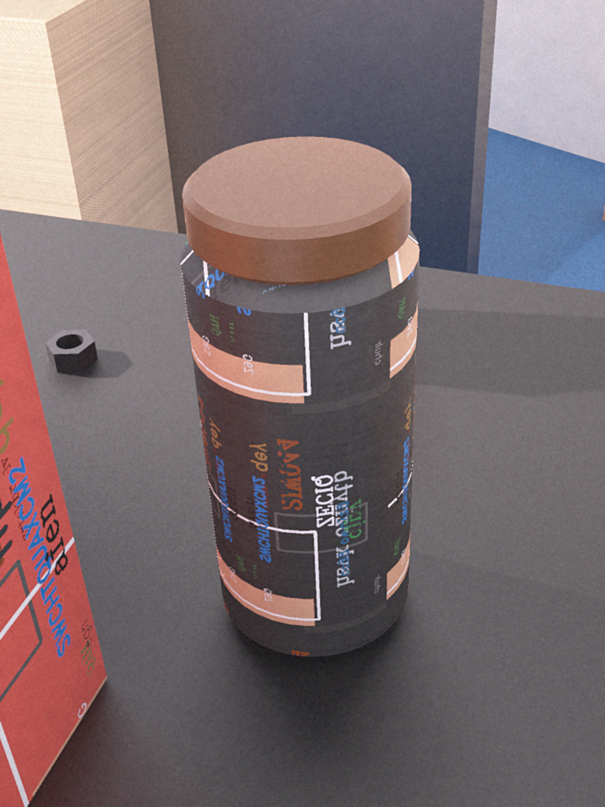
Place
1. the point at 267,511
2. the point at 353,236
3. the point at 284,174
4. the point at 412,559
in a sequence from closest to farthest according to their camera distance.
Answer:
1. the point at 353,236
2. the point at 284,174
3. the point at 267,511
4. the point at 412,559

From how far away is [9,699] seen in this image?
26.4 cm

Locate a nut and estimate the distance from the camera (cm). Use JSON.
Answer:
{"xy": [72, 351], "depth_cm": 44.9}

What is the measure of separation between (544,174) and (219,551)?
2.634 metres

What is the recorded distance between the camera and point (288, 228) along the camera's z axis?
0.232 meters

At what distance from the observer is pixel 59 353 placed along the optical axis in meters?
0.447

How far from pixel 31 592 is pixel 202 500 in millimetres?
122

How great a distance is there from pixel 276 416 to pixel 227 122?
1.790 meters

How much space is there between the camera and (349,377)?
25.4 cm

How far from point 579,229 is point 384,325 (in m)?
2.387

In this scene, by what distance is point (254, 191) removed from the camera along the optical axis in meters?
0.248

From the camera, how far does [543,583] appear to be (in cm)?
34.2

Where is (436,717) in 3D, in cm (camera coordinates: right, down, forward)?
(3.9, 9.3, 30.2)

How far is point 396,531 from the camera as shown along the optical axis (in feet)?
0.984

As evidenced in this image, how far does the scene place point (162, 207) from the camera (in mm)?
2065

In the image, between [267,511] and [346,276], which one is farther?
[267,511]

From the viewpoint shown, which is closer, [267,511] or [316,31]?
[267,511]

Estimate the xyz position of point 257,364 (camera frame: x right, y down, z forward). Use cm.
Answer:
(-1.1, -1.0, 25.1)
